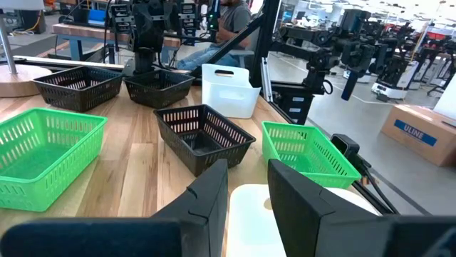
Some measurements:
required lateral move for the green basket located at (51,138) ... Left.
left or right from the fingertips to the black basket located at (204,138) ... Left.
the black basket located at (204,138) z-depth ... 46.7 cm.
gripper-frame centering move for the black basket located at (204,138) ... Left by 6.2 cm / down by 11.9 cm.
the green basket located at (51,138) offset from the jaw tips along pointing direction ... 23.1 cm.
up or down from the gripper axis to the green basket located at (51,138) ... Down.
